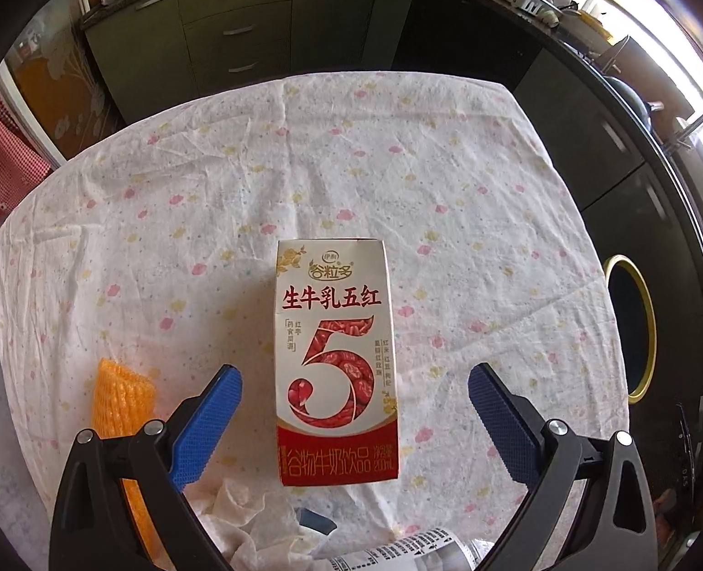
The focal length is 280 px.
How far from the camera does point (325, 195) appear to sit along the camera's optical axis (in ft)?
0.581

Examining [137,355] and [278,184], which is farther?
[278,184]

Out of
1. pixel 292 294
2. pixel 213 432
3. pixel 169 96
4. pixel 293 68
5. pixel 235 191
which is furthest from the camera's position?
pixel 293 68

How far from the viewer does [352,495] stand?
12.5cm

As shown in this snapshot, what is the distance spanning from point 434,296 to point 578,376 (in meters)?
0.154

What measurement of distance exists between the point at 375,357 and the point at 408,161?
0.153 metres

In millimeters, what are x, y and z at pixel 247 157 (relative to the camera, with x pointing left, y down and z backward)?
(74, -91, -175)

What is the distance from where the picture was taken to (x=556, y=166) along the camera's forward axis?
0.588 metres

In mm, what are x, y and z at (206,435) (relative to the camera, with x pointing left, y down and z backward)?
(48, 49, -74)

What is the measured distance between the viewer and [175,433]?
0.200 feet

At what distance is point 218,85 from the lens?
97.8cm

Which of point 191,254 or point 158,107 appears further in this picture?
point 158,107

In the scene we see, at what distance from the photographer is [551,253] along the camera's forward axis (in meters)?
0.196

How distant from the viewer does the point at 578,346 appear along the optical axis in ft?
0.572

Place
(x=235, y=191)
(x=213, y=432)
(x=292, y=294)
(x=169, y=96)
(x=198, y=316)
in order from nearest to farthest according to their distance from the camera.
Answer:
(x=213, y=432)
(x=292, y=294)
(x=198, y=316)
(x=235, y=191)
(x=169, y=96)

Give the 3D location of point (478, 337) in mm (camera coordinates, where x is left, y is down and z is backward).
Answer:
(-81, 33, -163)

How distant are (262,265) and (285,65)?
4.644 ft

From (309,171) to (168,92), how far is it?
1.337 meters

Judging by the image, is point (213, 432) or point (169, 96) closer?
point (213, 432)

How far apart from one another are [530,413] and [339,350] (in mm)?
78

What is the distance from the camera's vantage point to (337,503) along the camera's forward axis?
123 millimetres

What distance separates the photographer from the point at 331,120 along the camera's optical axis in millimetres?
191

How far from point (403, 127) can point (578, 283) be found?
20.7 centimetres
